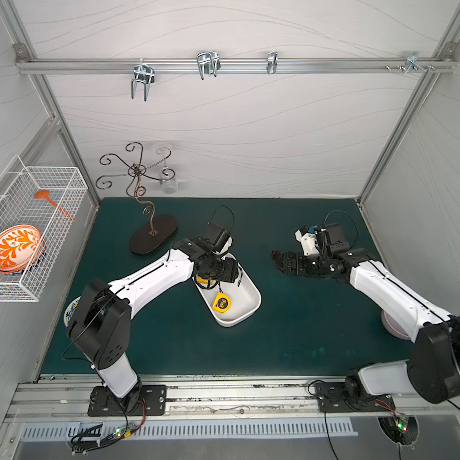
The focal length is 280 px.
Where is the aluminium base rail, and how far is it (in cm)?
(31, 402), 75.7 cm
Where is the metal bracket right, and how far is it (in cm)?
(411, 64), 78.5 cm
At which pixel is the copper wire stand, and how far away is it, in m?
(163, 227), 1.088 m
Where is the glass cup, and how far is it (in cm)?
(168, 184), 102.7 cm
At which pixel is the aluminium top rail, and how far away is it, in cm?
(25, 64), 78.0 cm
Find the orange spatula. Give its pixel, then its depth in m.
(41, 194), 0.792 m
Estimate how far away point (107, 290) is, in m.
0.48
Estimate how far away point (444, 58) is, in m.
0.79
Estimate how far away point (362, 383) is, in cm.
64.5
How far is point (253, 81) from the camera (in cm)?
88.7
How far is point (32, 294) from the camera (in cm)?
57.9
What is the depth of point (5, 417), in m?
0.72
